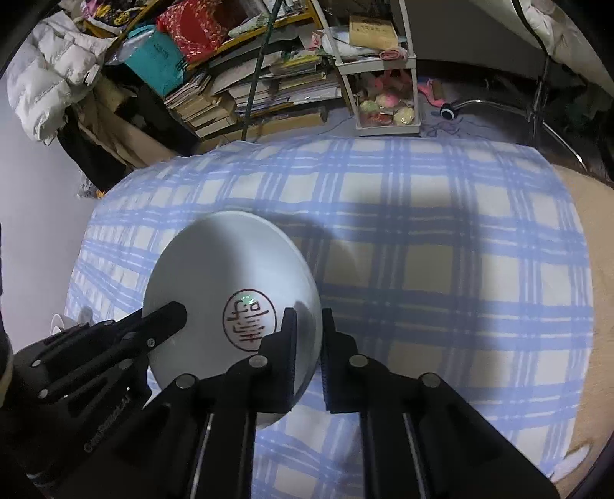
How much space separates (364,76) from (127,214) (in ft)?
2.79

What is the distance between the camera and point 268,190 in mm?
190

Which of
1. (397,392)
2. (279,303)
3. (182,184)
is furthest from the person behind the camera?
(182,184)

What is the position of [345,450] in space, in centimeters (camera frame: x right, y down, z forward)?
(2.3, 11.4, 10.1)

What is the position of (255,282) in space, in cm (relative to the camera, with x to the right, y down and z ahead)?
(-3.2, 1.7, 14.5)

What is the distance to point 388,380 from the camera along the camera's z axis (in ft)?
0.22

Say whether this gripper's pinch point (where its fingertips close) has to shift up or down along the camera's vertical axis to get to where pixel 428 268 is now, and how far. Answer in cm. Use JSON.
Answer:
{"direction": "up", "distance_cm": 2.9}

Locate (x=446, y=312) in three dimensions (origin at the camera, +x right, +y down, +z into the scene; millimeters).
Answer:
(78, 32, 111)

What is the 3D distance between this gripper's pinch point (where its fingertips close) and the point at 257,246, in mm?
52

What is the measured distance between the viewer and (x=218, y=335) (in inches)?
5.65

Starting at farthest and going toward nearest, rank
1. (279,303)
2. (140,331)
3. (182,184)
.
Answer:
(182,184) > (279,303) > (140,331)

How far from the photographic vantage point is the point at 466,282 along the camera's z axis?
0.11 meters

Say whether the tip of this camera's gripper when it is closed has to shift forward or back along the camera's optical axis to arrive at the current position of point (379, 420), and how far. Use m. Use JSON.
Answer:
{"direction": "back", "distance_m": 0.079}

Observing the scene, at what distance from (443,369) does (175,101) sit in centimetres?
106.2

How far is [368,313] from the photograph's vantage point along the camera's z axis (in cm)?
12.9

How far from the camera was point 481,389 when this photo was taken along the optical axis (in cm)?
8.6

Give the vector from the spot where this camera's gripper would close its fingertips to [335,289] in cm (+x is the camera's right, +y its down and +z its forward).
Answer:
(1.7, -1.5, 1.4)

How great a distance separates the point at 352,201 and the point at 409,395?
130 millimetres

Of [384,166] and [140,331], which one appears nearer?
[140,331]

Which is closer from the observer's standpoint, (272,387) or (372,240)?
(272,387)

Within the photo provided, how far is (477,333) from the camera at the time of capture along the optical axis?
10.0 centimetres

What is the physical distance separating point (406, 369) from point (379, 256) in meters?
0.07

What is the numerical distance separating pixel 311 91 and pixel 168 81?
0.53 metres

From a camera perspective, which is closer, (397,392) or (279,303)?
(397,392)

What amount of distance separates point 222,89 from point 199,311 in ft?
2.89

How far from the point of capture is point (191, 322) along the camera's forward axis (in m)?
0.14

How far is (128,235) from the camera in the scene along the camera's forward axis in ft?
0.87
